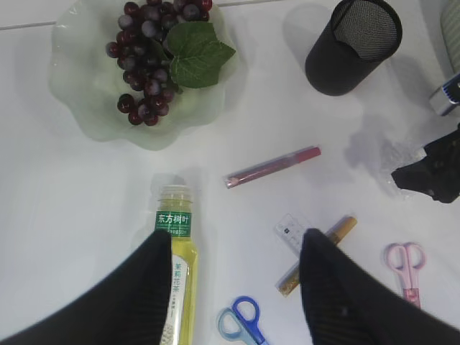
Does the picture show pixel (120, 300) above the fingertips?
no
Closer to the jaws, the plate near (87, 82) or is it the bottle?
bottle
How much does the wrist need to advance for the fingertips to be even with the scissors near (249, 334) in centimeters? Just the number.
21.5
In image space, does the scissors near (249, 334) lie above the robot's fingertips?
no
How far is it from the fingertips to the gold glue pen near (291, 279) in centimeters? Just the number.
34.0
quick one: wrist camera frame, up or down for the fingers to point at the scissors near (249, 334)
down
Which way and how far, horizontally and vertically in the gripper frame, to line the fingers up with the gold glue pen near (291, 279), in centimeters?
right 7.0, down 21.8
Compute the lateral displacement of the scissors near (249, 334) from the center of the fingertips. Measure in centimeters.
right 1.9
